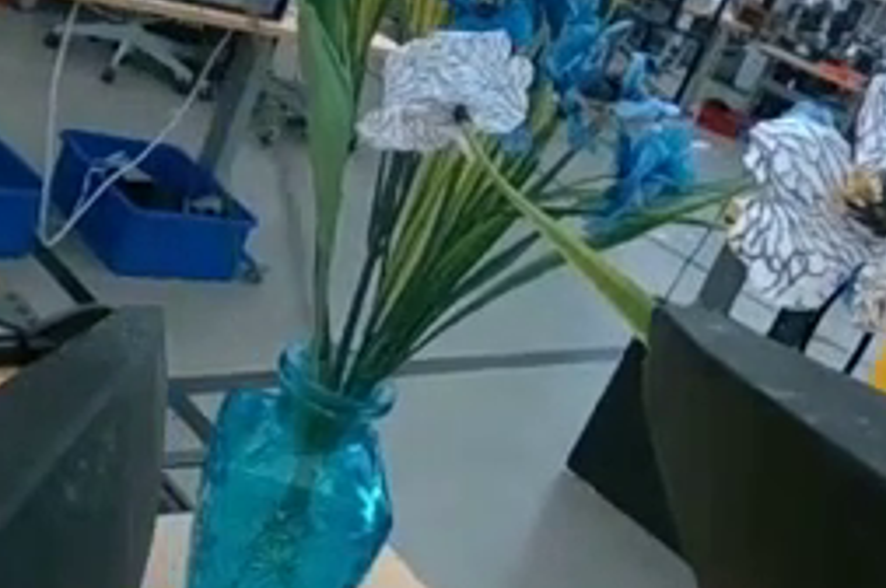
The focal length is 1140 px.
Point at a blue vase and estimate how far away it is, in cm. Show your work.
Position in the image: (292, 516)
Edge pixels: (202, 497), (388, 531)
Size in the image = sqrt((388 - 202)^2 + (531 - 497)^2) = 189 px
Actual size ≈ 7.1 cm
Depth = focal length * actual size / size in the image = 1140 * 7.1 / 189 = 42.8 cm
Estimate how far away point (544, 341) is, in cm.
366.9
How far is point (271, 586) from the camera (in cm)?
42.2
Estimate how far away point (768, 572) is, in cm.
8.4
